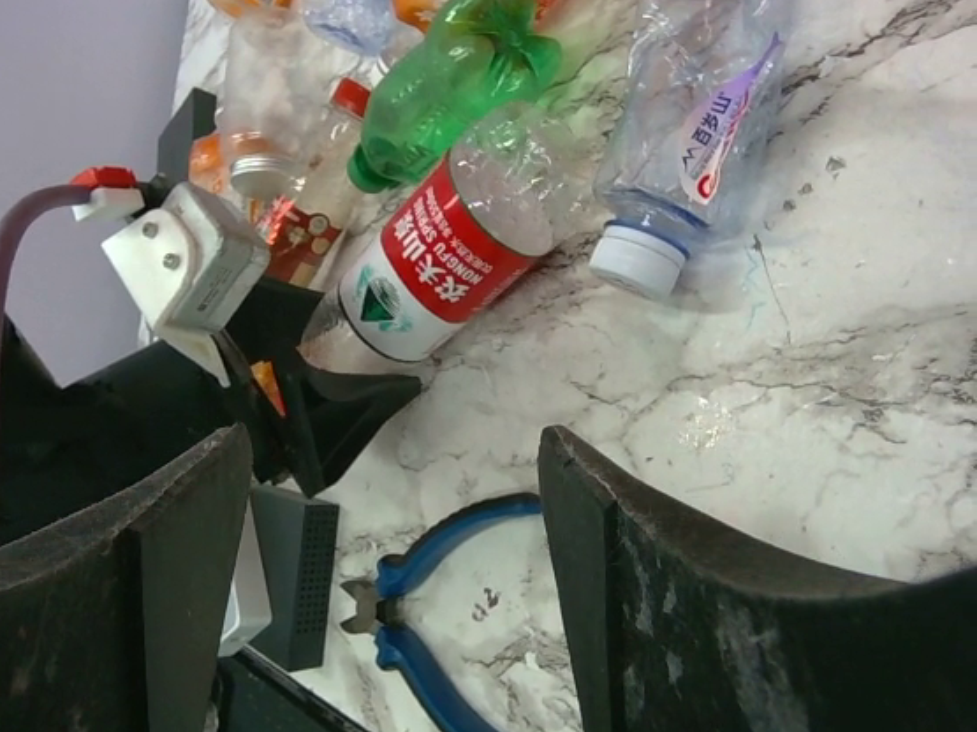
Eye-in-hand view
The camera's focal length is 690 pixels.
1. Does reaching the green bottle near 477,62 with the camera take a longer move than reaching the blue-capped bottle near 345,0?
No.
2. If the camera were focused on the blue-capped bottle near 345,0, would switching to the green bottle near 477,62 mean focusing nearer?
Yes.
